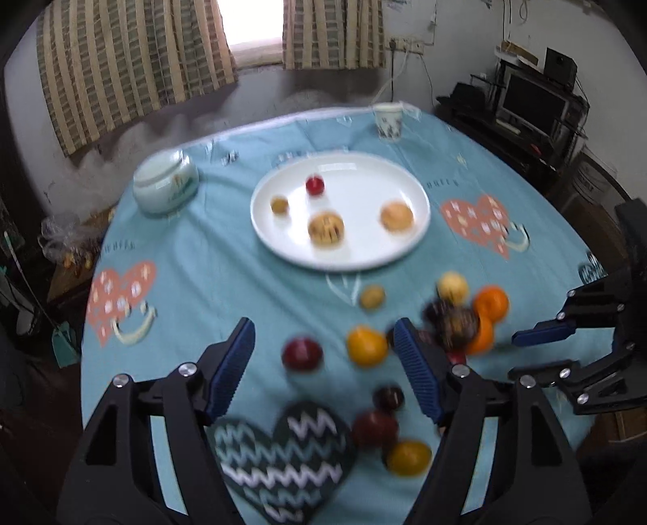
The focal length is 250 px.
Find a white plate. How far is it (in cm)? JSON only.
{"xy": [360, 183], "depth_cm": 40.2}
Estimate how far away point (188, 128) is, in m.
0.88
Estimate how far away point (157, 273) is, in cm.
29.5
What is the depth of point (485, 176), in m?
0.42
